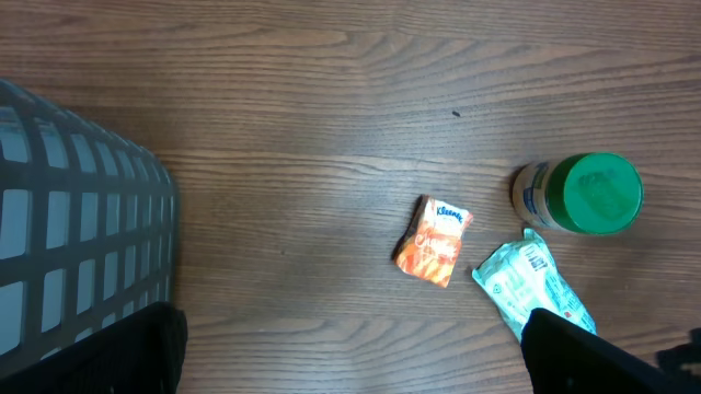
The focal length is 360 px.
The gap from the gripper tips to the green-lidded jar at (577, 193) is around 10.1 in.
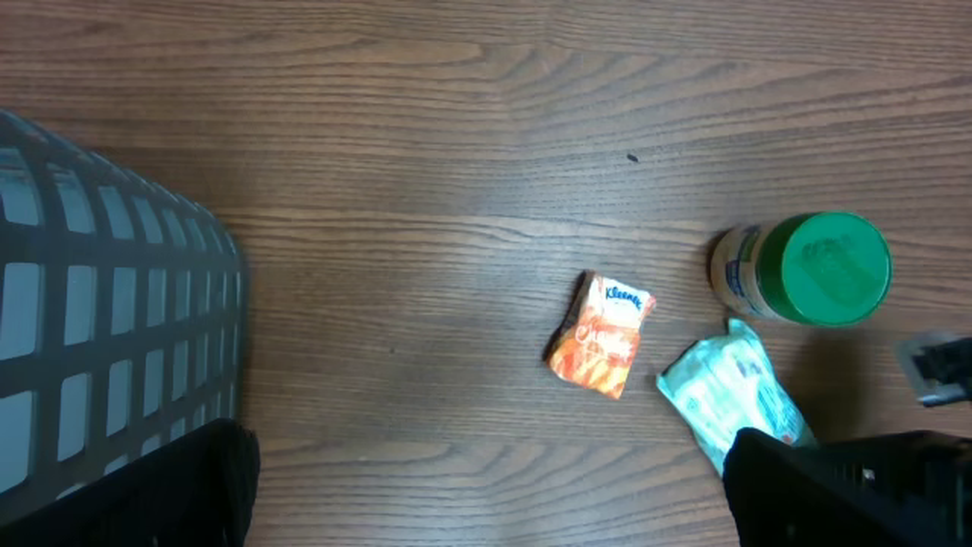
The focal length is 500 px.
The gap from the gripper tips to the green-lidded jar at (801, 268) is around 10.1 in.
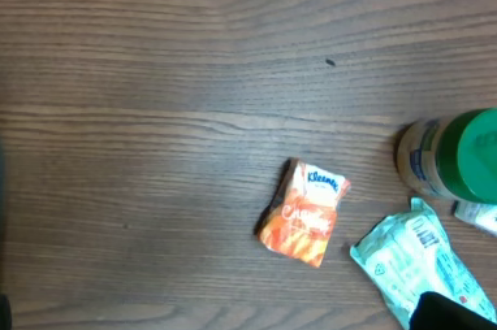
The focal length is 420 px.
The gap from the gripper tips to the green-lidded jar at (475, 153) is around 10.1 in.
